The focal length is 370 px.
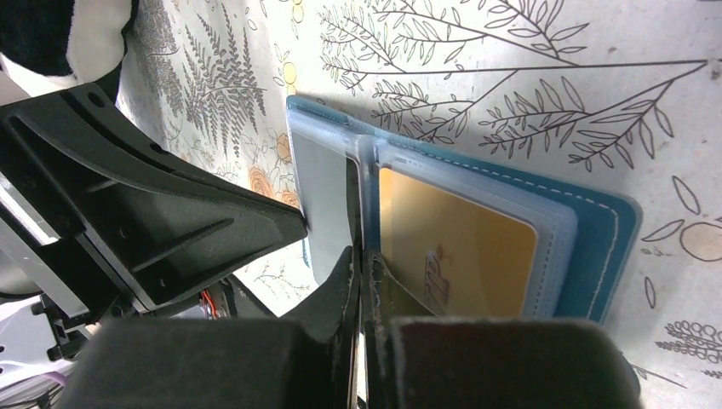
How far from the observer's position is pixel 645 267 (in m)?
0.092

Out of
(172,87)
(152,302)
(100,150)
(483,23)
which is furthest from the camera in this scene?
(172,87)

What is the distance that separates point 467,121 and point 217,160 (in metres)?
0.244

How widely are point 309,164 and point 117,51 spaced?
314 mm

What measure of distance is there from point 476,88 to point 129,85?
506 millimetres

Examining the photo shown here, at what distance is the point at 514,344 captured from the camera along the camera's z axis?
33 millimetres

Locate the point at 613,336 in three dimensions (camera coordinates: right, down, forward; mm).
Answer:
(71, 36, 104)

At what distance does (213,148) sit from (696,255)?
30.6 cm

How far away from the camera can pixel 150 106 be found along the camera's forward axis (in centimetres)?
42.2

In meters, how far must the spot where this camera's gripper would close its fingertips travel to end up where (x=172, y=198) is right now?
0.090

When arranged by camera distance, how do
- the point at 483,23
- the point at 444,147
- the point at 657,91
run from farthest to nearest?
the point at 444,147 → the point at 483,23 → the point at 657,91

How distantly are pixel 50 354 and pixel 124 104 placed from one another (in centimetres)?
35.1

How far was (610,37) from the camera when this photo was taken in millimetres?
84

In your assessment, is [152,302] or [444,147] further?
[152,302]

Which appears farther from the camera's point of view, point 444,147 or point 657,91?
point 444,147

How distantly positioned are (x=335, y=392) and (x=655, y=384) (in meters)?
0.095

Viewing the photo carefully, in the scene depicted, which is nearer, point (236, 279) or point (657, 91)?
point (657, 91)

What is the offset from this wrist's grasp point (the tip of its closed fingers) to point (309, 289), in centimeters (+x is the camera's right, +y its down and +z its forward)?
(-3.6, 3.6, 9.7)

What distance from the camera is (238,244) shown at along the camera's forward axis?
0.591 feet

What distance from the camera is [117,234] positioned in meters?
0.163

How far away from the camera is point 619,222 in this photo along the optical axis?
0.093 meters

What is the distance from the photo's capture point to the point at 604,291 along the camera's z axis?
98 mm

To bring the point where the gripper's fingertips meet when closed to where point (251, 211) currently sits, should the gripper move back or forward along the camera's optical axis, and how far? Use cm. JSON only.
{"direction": "forward", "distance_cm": 2.3}

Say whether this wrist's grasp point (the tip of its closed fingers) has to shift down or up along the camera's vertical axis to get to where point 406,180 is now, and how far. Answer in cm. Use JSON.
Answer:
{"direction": "up", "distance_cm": 2.8}

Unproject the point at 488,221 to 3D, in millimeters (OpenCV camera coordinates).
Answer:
(36, 4, 107)

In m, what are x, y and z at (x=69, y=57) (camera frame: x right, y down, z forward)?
(-0.222, -0.114, 0.274)

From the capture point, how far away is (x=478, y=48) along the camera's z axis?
0.108 metres
